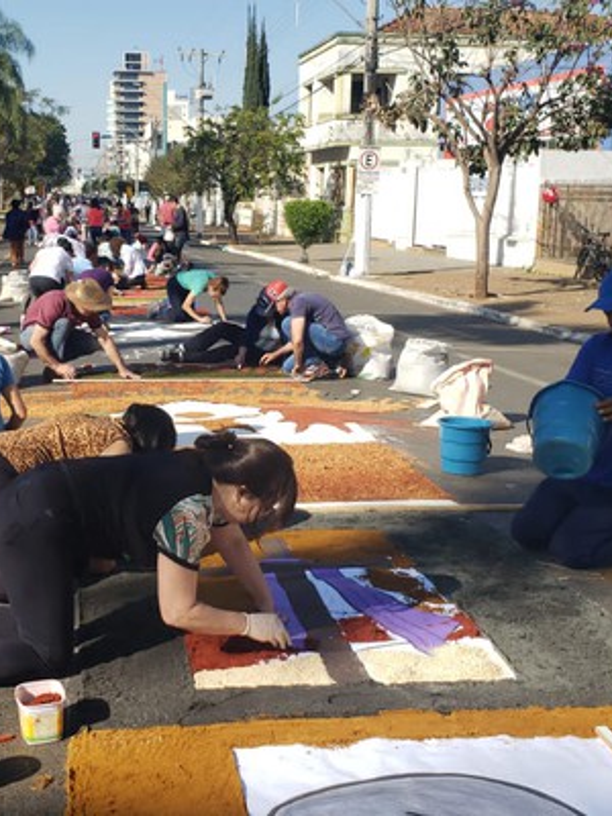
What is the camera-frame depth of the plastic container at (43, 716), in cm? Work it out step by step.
Edge pixels: (41, 680), (41, 745)
Real size parallel to the image plane ≈ 20.9 cm
Size in pixels = 745 - 680 = 65 px
Focal length ≈ 1100 px
Depth = focal length · real size / size in pixels = 1100 · 20.9 / 65 = 353.7 cm
